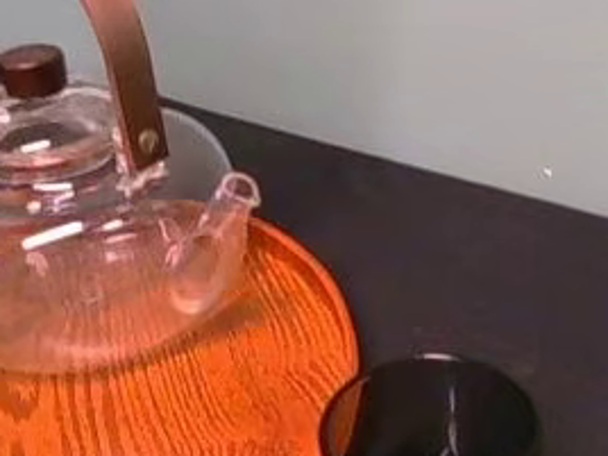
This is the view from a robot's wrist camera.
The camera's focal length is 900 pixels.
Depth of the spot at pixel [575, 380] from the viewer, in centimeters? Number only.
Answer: 34.9
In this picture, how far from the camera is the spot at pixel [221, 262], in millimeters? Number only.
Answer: 369
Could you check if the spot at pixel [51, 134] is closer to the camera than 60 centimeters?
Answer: yes
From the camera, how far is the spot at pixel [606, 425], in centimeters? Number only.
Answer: 32.4
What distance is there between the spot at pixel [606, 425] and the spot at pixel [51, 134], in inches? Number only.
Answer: 9.7
